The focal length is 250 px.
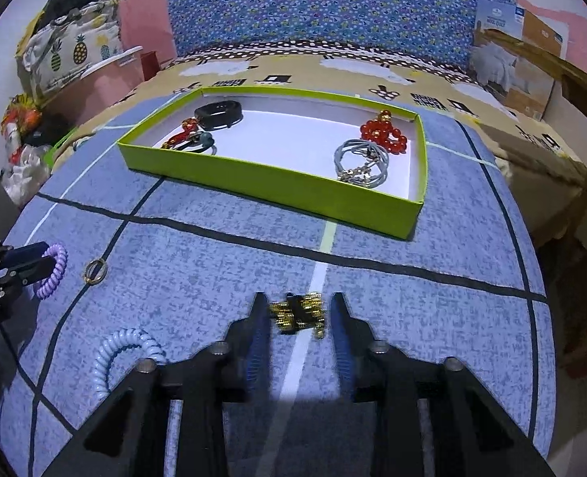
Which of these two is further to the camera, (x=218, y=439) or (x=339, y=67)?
(x=339, y=67)

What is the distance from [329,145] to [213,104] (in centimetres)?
16.5

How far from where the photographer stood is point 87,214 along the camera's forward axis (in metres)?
0.177

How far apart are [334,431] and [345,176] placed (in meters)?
0.165

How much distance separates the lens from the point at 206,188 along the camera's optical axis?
0.608 ft

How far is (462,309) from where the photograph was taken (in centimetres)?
11.7

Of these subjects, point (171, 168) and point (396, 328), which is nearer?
point (396, 328)

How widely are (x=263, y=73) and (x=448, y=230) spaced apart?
730 mm

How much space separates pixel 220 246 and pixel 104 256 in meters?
0.098

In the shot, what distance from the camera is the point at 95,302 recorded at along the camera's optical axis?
0.123 metres

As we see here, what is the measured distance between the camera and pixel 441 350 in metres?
0.105

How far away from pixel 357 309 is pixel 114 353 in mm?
140

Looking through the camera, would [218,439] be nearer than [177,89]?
Yes

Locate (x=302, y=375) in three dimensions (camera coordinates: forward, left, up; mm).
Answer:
(104, -4, -64)

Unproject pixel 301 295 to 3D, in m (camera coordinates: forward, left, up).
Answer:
(0.130, -0.004, -0.030)

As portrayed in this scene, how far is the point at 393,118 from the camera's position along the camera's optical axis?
8.81 inches

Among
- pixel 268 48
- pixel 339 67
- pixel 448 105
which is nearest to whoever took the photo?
pixel 448 105

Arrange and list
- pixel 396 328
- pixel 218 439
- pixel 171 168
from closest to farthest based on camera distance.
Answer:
pixel 218 439
pixel 396 328
pixel 171 168

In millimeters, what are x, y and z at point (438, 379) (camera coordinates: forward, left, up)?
(61, -47, -46)

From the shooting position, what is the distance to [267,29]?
954mm

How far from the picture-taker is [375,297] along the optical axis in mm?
127

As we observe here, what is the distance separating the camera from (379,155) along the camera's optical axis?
0.631ft
